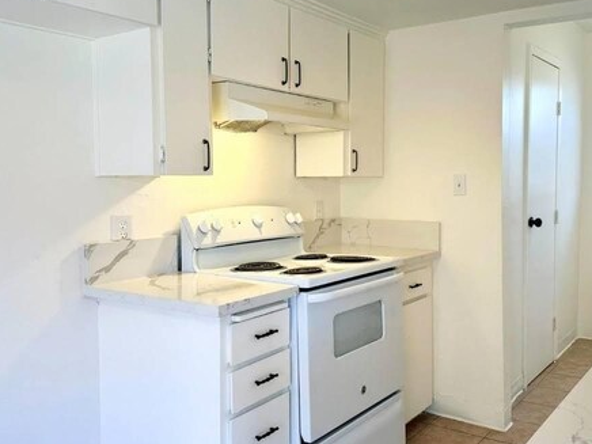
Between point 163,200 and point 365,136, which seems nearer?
point 163,200

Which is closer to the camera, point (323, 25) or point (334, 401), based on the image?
point (334, 401)

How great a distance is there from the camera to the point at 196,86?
88.3 inches

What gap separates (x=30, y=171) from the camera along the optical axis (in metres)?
2.15

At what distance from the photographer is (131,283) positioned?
2.34 meters

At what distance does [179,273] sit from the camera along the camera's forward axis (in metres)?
2.56

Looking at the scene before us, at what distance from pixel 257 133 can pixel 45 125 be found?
107 centimetres

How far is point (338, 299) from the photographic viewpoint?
91.6 inches

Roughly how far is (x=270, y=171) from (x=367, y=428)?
1.34 metres

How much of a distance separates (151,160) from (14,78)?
1.74 ft

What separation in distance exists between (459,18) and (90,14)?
189 cm

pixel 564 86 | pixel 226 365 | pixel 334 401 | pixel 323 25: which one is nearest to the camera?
pixel 226 365

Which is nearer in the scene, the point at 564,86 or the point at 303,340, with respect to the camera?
the point at 303,340

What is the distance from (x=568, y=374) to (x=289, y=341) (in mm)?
2517

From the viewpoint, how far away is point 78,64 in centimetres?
226

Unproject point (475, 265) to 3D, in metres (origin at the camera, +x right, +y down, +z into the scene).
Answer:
(0.96, 0.23, 3.06)

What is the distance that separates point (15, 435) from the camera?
2.15 metres

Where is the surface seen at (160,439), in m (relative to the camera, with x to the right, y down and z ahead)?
(-0.47, 0.77, 2.16)

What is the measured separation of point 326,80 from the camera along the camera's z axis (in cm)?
288

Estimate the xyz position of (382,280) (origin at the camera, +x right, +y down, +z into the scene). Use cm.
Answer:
(38, 26, 259)

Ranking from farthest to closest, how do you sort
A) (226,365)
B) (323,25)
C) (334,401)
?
(323,25), (334,401), (226,365)

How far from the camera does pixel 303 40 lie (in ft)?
8.97

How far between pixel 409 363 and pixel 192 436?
134 cm
